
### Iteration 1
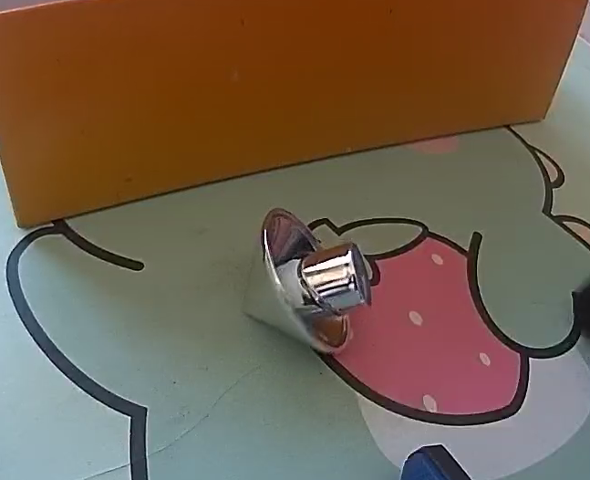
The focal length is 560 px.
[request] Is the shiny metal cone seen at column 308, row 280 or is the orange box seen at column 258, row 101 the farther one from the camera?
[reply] The orange box.
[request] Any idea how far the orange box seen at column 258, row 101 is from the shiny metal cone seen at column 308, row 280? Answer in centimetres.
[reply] 6 cm.

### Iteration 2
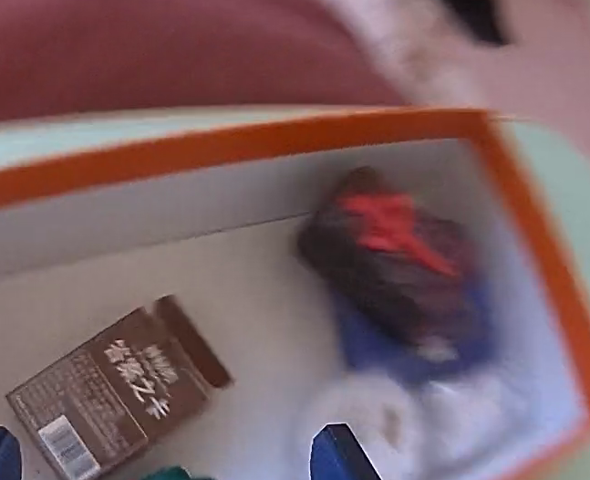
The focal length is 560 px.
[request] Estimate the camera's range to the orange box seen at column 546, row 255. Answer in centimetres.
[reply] 19 cm.
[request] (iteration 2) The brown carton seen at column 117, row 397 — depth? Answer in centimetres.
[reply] 17 cm.
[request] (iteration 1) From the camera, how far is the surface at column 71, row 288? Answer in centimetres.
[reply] 14 cm.
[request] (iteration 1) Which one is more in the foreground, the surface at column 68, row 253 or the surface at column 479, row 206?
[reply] The surface at column 68, row 253.
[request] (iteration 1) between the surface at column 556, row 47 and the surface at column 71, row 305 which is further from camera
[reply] The surface at column 556, row 47.
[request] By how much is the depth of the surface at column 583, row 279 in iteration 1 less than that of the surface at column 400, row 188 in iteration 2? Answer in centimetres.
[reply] 5 cm.
